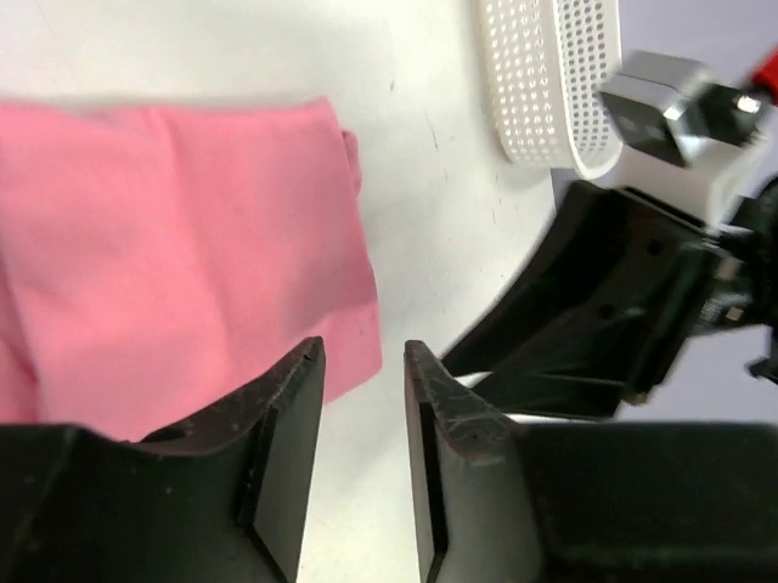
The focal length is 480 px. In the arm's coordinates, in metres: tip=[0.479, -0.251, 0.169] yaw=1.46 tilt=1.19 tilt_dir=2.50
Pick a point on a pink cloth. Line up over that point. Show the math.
Pink cloth: pixel (179, 243)
Where the gripper would land: (167, 337)
Offset right in the picture ≈ 0.007 m
Offset up in the picture ≈ 0.047 m
Picture right, in the arm's axes = (cos(yaw), sin(yaw)) = (cos(1.46), sin(1.46)) = (0.111, 0.994)
Picture up, in the arm's axes = (-sin(yaw), cos(yaw)) = (-0.994, 0.111)
Move = offset right · picture right + offset up · picture up = 0.007 · (0.111, 0.994) + 0.047 · (-0.994, 0.111) = (-0.046, 0.012) m
New position = tip + move = (0.479, -0.251) + (-0.046, 0.012) = (0.433, -0.239) m
Distance to move = √((-0.046)² + 0.012²) = 0.048 m
Lined up to begin with (within 0.02 m)? 0.048 ≥ 0.02, so no
